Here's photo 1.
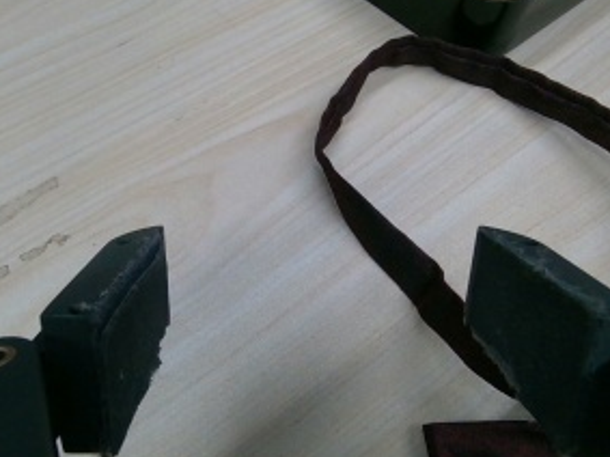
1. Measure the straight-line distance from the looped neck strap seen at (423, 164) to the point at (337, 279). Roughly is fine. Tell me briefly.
Just about 6 cm.
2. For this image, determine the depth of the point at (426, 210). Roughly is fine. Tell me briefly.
Depth: 17 cm.
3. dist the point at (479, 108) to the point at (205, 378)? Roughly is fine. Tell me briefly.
~15 cm
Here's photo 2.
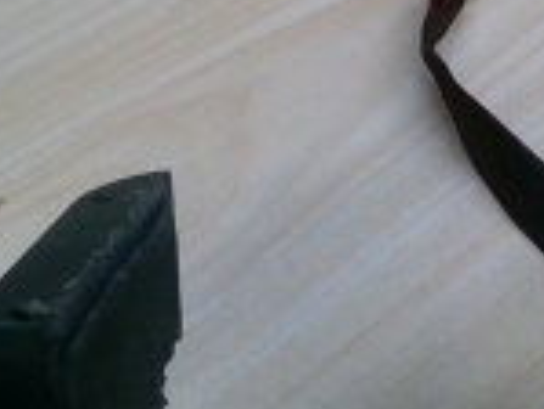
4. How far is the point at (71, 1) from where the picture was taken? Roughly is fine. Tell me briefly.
Looks like 20 cm.
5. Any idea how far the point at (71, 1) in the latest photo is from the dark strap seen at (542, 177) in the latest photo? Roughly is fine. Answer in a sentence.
That's roughly 12 cm.
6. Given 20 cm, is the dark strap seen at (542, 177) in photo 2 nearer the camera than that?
yes
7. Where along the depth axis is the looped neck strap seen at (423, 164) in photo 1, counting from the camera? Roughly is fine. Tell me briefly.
18 cm.
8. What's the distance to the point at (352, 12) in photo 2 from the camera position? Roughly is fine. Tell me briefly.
Around 18 cm.
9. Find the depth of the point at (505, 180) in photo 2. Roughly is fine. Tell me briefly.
Roughly 16 cm.
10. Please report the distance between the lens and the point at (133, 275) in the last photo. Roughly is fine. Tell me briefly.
About 9 cm.
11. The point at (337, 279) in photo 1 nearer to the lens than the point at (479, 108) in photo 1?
yes
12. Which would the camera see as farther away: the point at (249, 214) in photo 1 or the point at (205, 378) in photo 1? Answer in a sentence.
It's the point at (249, 214) in photo 1.
